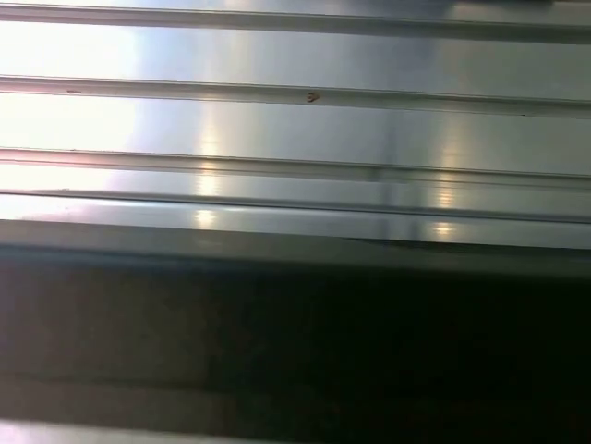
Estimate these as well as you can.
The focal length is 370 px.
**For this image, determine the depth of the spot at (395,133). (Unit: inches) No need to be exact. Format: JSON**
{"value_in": 8}

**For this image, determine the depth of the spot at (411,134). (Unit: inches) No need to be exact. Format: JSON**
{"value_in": 8}

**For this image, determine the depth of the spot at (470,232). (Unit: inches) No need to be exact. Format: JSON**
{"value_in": 8}

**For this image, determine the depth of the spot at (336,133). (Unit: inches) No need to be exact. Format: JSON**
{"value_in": 8}

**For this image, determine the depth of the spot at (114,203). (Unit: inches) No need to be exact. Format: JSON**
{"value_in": 8}

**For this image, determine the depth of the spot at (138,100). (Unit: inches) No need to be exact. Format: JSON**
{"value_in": 8}

